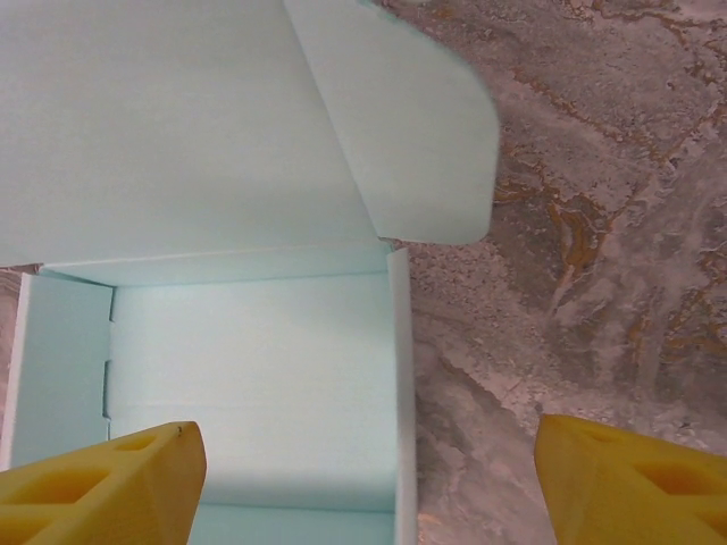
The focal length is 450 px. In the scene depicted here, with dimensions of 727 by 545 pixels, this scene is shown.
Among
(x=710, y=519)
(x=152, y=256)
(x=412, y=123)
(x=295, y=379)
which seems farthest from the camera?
(x=295, y=379)

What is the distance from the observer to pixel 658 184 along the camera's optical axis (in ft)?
0.582

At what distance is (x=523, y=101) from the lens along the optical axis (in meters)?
0.195

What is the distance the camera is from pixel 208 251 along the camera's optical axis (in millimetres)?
167

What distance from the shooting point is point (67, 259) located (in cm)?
17.0

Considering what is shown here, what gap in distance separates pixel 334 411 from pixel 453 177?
12.5 centimetres

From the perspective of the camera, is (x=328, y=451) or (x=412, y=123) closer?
(x=412, y=123)

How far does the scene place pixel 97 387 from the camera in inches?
8.10

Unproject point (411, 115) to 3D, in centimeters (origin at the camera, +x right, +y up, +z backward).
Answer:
(0.9, 2.9, -8.2)

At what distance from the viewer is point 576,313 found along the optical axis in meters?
0.176

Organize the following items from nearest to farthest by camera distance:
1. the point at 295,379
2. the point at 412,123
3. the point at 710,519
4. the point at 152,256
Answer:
the point at 710,519
the point at 412,123
the point at 152,256
the point at 295,379

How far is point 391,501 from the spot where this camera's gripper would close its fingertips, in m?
0.102

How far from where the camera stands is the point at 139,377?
21.0 centimetres

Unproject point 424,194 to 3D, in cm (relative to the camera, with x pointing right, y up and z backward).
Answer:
(1.5, 1.9, -11.0)

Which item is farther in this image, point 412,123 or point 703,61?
point 703,61

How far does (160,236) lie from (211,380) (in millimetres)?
82

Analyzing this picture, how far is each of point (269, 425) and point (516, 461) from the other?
0.337ft

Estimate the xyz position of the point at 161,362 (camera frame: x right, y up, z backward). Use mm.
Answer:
(-96, -42, -209)

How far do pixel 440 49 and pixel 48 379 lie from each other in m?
0.202

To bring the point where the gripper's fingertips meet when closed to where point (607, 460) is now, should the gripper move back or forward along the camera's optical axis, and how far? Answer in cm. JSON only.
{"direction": "back", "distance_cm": 2.3}

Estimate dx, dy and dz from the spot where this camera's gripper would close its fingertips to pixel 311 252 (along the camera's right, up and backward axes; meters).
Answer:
(-0.021, 0.043, -0.076)

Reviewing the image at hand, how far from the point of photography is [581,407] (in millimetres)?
170

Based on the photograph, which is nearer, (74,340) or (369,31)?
(369,31)

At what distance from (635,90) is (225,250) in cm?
18.1

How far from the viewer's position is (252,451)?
0.632 ft

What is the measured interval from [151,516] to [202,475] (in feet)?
0.068

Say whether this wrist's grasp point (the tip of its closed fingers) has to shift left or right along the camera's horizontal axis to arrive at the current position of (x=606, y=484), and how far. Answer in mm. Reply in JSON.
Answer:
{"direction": "right", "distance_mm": 37}
